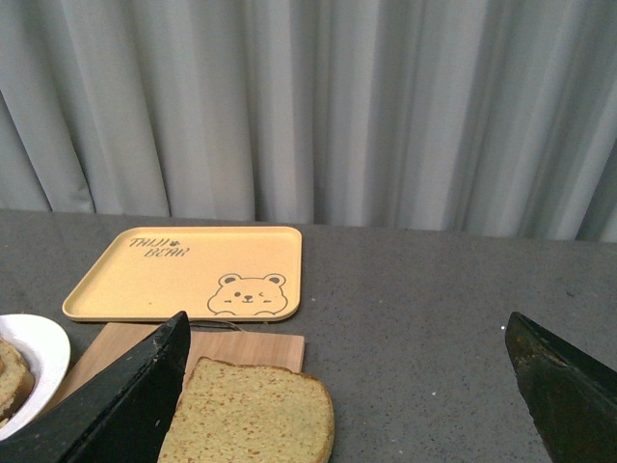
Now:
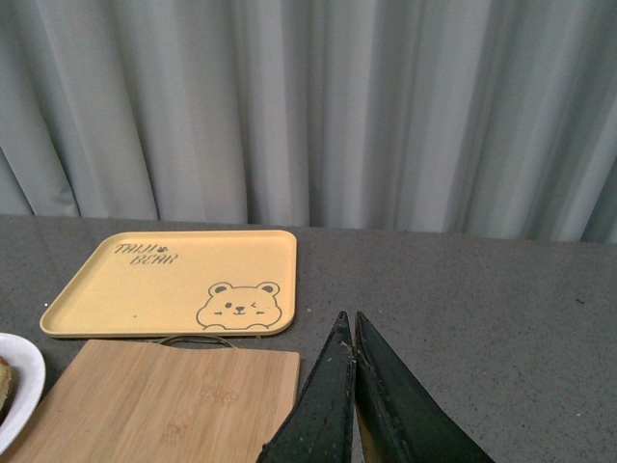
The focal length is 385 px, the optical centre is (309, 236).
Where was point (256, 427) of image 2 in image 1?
[264, 400]
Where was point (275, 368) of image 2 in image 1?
[281, 350]
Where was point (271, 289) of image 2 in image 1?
[277, 280]
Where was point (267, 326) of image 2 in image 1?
[274, 313]
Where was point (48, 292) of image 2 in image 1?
[68, 281]
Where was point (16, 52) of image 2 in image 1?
[42, 57]
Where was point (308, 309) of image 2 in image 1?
[313, 298]
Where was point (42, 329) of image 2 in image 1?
[65, 313]
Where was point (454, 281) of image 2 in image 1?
[451, 274]
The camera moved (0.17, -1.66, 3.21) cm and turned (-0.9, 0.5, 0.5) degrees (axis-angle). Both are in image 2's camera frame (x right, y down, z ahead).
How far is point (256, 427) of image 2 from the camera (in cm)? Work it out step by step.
In image 1: (264, 400)
Lens distortion: small
With the camera's turn undone = (264, 400) rotated by (0.9, -0.5, -0.5) degrees = (262, 393)
Parallax in y = 393 - 427 = -34 px
Pixels from centre = 393 - 236 = 157 px
Depth = (focal length · move down - pixels from centre · move ahead) / parallax = (385 · (-1.66) - 157 · 3.21) / (-34) = (-639.1 - 503.97) / (-34) = -1143.07 / (-34) = 33.6 cm
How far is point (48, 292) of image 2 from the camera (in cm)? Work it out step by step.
In image 1: (68, 281)
Lens distortion: small
With the camera's turn undone = (68, 281) rotated by (0.9, -0.5, -0.5) degrees = (64, 277)
Parallax in x = 64 - 48 = 16 px
Pixels from centre = 64 - 309 = -245 px
Depth = (focal length · move right - pixels from centre · move ahead) / parallax = (385 · 0.17 - (-245) · 3.21) / 16 = (65.45 - (-786.45)) / 16 = 851.9 / 16 = 53.2 cm
